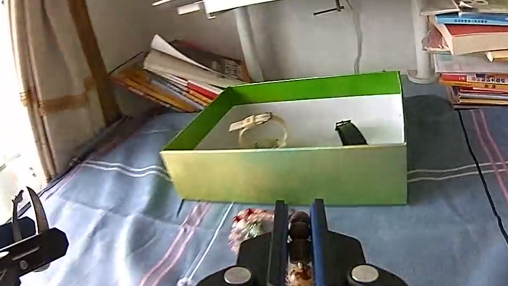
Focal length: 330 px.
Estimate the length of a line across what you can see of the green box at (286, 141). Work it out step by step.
Physical size ≈ 30.6 cm
Endpoints: (165, 147), (404, 137)
Size in the image = √((404 - 165)² + (147 - 137)²) = 239 px
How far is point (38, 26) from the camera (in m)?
0.428
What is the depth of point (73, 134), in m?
0.541
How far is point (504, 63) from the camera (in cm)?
39.6
